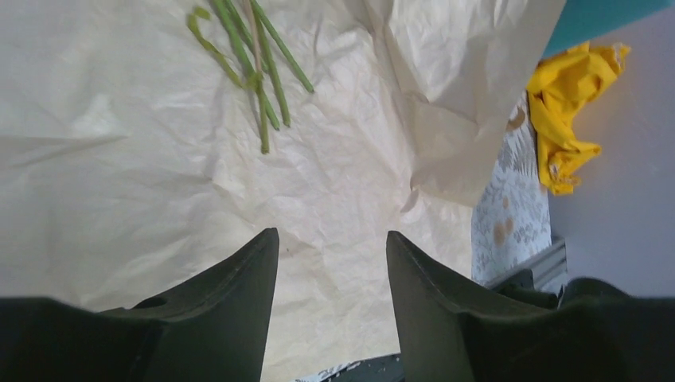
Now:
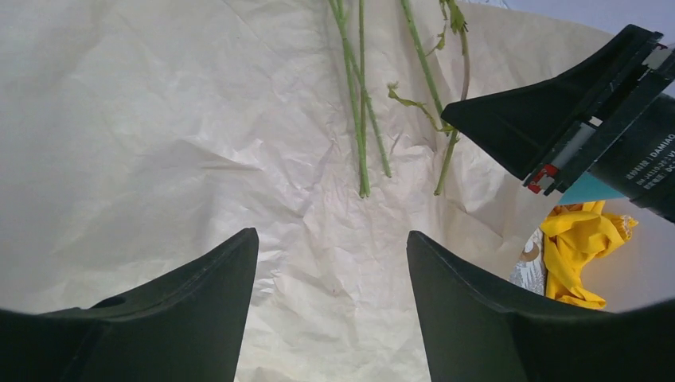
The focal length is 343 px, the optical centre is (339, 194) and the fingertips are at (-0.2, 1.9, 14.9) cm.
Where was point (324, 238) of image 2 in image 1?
[254, 192]
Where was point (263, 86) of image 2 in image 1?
[78, 7]
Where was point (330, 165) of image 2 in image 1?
[231, 96]
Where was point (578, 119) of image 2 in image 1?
out of view
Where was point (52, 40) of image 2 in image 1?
out of view
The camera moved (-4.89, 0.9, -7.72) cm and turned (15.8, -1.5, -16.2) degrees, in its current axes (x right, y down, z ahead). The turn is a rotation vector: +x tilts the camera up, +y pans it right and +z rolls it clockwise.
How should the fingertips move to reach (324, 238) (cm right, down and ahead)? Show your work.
In image 1: (254, 192)
Lens distortion: small
Without the rotation = (254, 192) rotated by (-15.8, 1.5, 16.2) degrees = (252, 264)
Parallax in x = 252 − 324 = -72 px
Pixels from centre = 252 − 339 = -87 px
Depth = (focal length × move right − pixels from centre × move ahead) / parallax = (343 × (-4.89) − (-87) × (-7.72)) / (-72) = (-1677.27 − 671.64) / (-72) = -2348.91 / (-72) = 32.6 cm
Right of the camera = (x − centre x) × depth / focal length = (324 − 339) × 32.6 / 343 = -1.4 cm
Down from the camera = (y − centre y) × depth / focal length = (238 − 194) × 32.6 / 343 = 4.2 cm
From the fingertips = (right, down, depth) − fingertips = (-1.4, 4.2, 32.6) − (-0.2, 1.9, 14.9) = (-1.2, 2.3, 17.7) cm
If I closed now, would that point be between the fingertips? no
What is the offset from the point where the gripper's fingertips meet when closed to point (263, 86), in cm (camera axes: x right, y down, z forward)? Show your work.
In image 1: (78, 7)
Lens distortion: small
Without the rotation = (78, 7) rotated by (-15.8, 1.5, 16.2) degrees = (163, 64)
Parallax in x = 163 − 263 = -100 px
Pixels from centre = 163 − 339 = -176 px
Depth = (focal length × move right − pixels from centre × move ahead) / parallax = (343 × (-4.89) − (-176) × (-7.72)) / (-100) = (-1677.27 − 1358.72) / (-100) = -3035.99 / (-100) = 30.4 cm
Right of the camera = (x − centre x) × depth / focal length = (263 − 339) × 30.4 / 343 = -6.7 cm
Down from the camera = (y − centre y) × depth / focal length = (86 − 194) × 30.4 / 343 = -9.6 cm
From the fingertips = (right, down, depth) − fingertips = (-6.7, -9.6, 30.4) − (-0.2, 1.9, 14.9) = (-6.5, -11.5, 15.5) cm
If I closed now, would that point be between the fingertips? no
